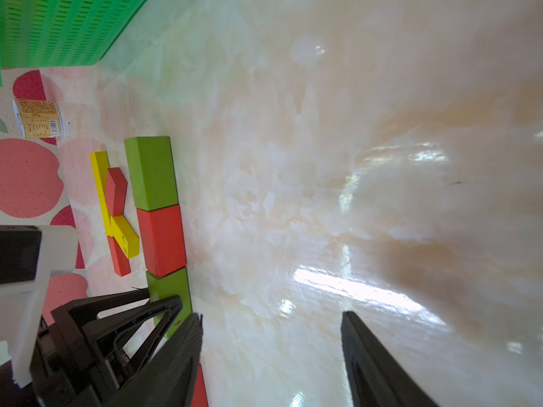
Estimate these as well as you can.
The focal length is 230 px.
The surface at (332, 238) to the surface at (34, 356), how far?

19.8 centimeters.

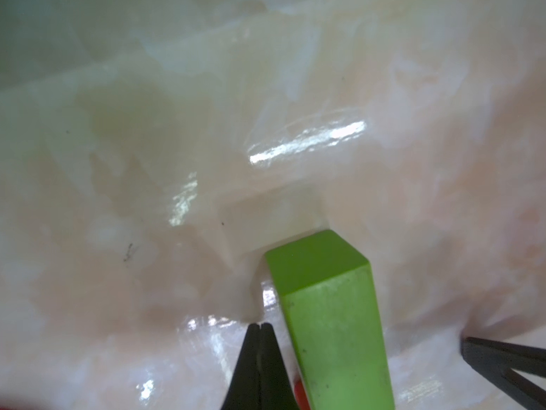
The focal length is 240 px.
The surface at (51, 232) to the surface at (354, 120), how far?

11.8 centimeters.

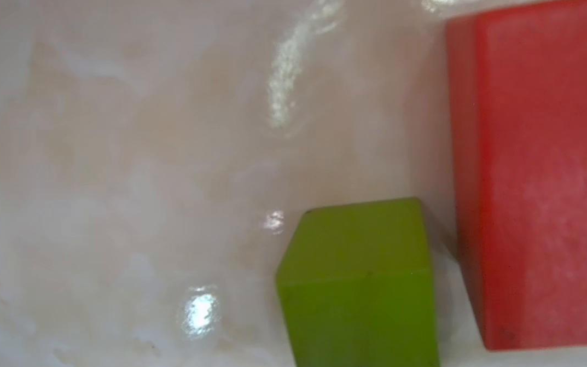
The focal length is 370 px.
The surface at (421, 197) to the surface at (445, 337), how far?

4.4 centimeters.

